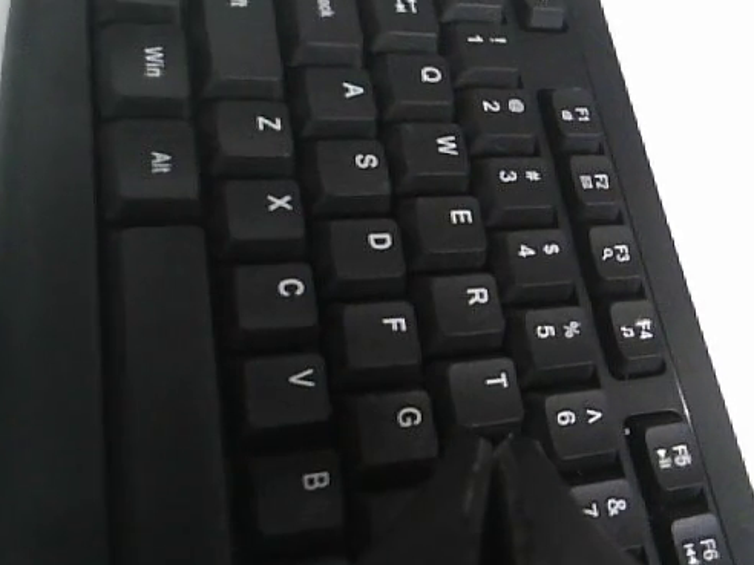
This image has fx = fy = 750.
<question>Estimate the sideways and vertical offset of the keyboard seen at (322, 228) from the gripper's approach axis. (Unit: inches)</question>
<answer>Left 1.3 in, up 1.5 in.</answer>
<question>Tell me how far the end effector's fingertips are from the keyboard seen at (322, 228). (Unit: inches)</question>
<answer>2.7 in.</answer>
